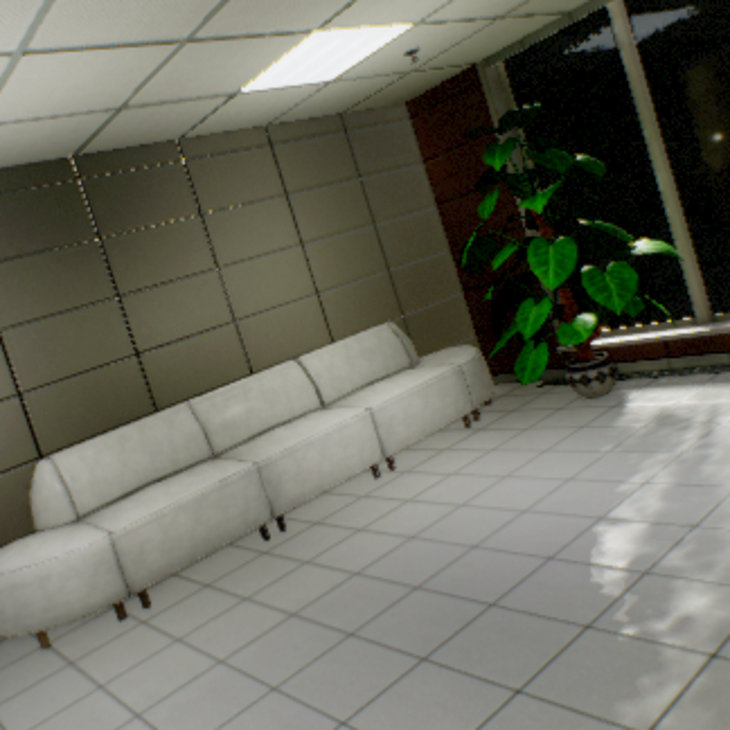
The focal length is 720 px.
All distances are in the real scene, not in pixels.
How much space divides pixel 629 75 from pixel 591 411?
290 cm

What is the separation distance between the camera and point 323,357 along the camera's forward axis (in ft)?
22.2

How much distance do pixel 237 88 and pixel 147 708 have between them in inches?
164

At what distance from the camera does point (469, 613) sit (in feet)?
12.0

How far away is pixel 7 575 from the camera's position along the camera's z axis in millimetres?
4370

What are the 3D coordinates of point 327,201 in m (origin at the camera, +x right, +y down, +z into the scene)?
(-0.41, -1.64, 7.19)

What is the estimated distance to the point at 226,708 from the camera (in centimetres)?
333

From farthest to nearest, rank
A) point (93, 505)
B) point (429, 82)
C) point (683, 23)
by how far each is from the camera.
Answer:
1. point (429, 82)
2. point (683, 23)
3. point (93, 505)

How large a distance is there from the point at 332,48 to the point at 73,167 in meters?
2.23

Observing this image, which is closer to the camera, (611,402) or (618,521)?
(618,521)

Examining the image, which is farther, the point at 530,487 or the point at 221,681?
the point at 530,487

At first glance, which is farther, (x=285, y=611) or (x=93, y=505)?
(x=93, y=505)

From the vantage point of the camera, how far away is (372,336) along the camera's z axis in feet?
23.7

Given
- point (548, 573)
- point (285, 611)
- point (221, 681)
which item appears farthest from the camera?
point (285, 611)

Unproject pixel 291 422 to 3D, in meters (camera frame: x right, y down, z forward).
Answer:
(-0.68, 0.50, 6.32)

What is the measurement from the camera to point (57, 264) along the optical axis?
5.30 m

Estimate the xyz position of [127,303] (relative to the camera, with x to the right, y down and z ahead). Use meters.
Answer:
(-1.97, -0.51, 5.67)

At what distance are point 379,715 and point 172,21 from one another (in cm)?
346

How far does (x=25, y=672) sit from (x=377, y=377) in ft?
13.0

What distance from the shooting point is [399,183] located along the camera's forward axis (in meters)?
7.89

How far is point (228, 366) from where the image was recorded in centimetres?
626

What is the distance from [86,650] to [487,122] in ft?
19.8

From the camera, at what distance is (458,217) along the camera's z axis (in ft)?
26.6
